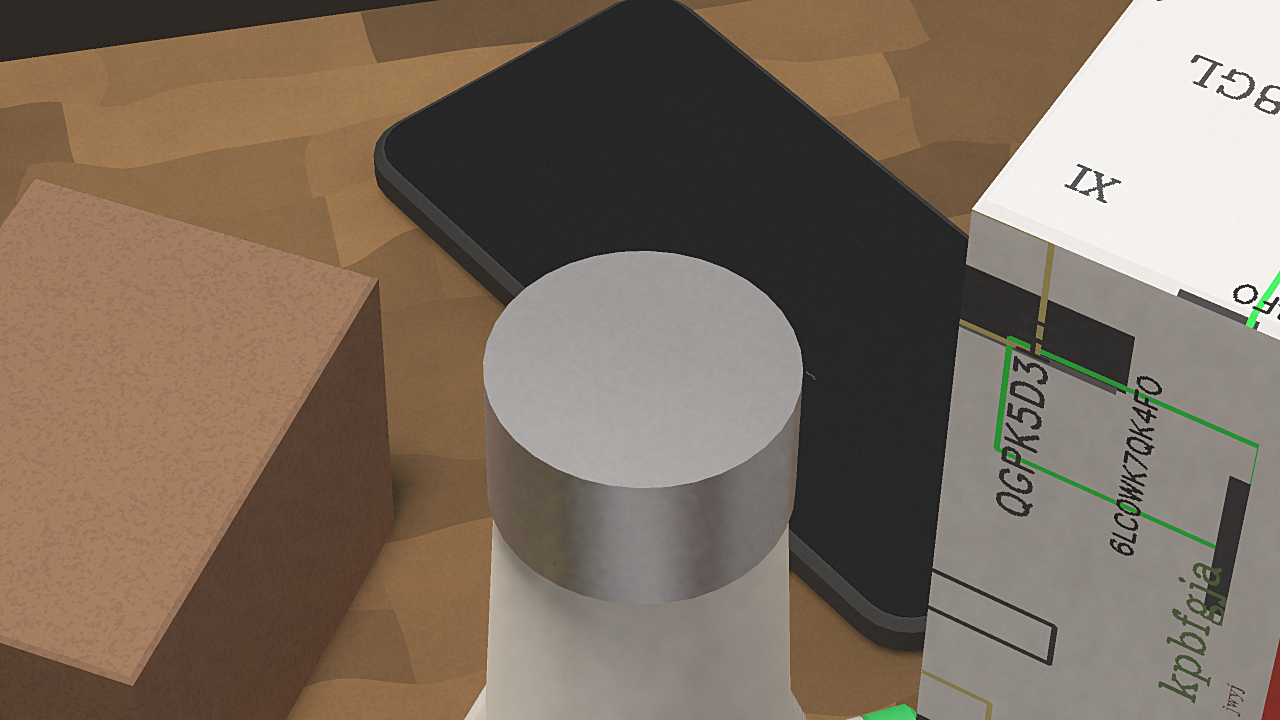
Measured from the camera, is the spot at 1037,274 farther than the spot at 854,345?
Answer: No.
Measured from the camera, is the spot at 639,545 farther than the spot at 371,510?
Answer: No.
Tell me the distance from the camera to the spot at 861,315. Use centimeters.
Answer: 64.8 centimeters.
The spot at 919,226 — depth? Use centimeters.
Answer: 66.4 centimeters.
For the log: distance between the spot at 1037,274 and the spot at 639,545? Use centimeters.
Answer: 5.8 centimeters.
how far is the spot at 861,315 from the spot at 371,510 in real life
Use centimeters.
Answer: 9.9 centimeters.
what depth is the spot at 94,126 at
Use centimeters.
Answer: 69.1 centimeters.
